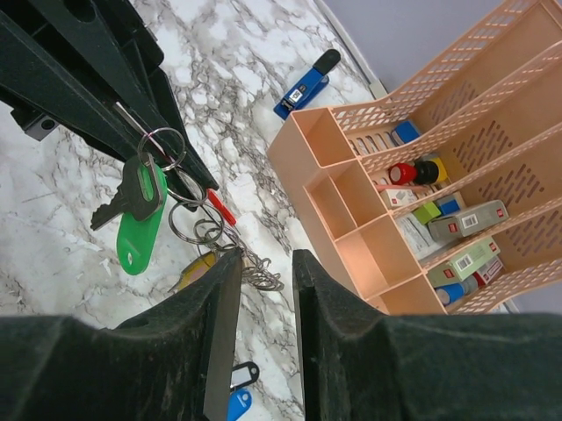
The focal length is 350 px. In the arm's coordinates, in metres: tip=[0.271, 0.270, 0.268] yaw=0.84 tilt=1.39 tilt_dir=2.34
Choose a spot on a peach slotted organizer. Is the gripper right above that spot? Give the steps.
Peach slotted organizer: at (303, 188)
Spot straight below the gripper: (175, 338)
Gap right in the image ≈ 0.129 m
Gap up in the image ≈ 0.184 m
Image right, in the arm's axes = (cos(yaw), sin(yaw)) = (cos(0.84), sin(0.84)) = (0.667, 0.745)
Image up, in the arm's axes = (-sin(yaw), cos(yaw)) = (-0.745, 0.667)
Move = gap right × image right + gap up × image up = 0.129 × (0.667, 0.745) + 0.184 × (-0.745, 0.667) = (-0.051, 0.219) m
Target = tip + move = (0.271, 0.270) + (-0.051, 0.219) = (0.220, 0.489) m
Length of the move = √((-0.051)² + 0.219²) = 0.225 m
Lined up (within 0.02 m)? 0.225 ≥ 0.02, so no
